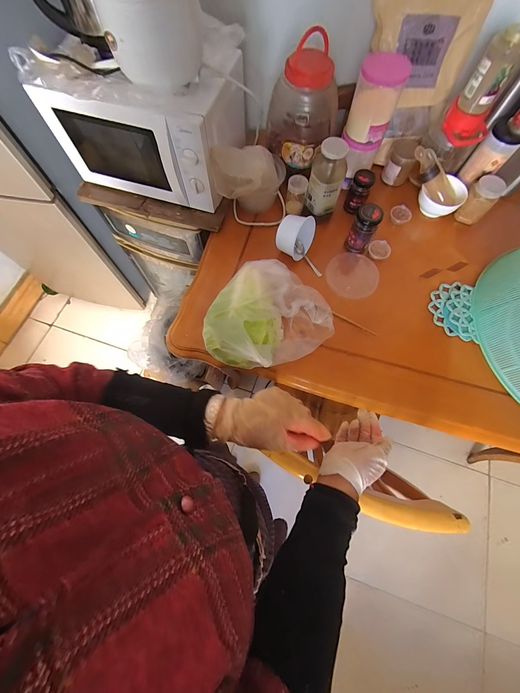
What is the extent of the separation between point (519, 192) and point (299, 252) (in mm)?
736

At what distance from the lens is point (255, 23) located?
734mm

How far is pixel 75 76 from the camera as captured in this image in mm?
537

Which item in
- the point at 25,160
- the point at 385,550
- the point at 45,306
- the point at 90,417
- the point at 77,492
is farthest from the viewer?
the point at 45,306

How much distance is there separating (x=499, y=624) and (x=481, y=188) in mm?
1692

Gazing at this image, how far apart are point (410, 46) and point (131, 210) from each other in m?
0.825

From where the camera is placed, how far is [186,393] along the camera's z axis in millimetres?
362

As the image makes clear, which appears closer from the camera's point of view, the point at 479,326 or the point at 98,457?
the point at 98,457

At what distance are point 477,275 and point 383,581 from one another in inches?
47.60

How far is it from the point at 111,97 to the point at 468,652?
2.025 m

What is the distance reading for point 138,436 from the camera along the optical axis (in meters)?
0.245

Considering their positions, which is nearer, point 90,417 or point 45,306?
point 90,417

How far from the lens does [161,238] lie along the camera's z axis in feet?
2.879

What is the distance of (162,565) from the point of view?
0.185 meters

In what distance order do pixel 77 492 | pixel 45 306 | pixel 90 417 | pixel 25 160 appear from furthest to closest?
pixel 45 306, pixel 25 160, pixel 90 417, pixel 77 492

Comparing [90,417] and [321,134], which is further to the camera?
[321,134]

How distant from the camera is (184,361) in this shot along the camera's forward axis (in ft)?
3.141

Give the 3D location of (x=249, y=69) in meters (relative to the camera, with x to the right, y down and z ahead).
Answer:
(-0.034, -0.872, 0.836)

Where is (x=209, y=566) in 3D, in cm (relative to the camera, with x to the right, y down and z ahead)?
(-3.7, 16.1, 19.4)

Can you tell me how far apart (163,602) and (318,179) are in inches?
31.99

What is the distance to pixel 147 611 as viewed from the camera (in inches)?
6.41

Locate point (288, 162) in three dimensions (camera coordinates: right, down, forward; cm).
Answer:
(7.8, -51.0, 73.4)

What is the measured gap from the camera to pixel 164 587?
0.175 m
